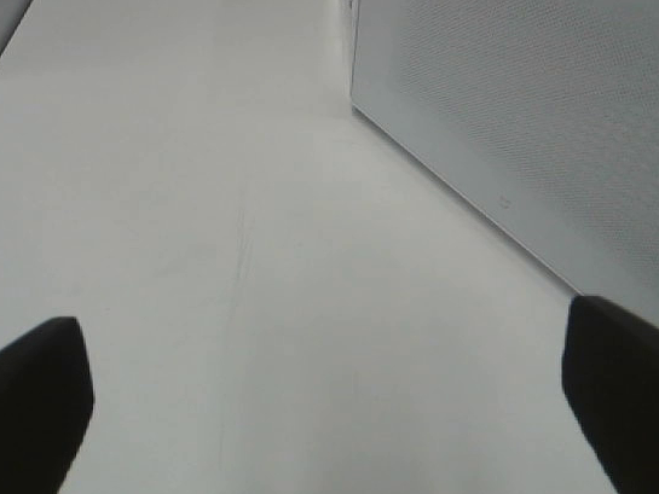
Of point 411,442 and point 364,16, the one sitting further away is point 364,16.
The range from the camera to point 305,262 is 0.437 m.
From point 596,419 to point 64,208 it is 0.435 m.
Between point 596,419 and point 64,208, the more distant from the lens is point 64,208.
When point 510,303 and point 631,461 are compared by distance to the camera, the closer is point 631,461.
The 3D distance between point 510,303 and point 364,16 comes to 0.250 m.
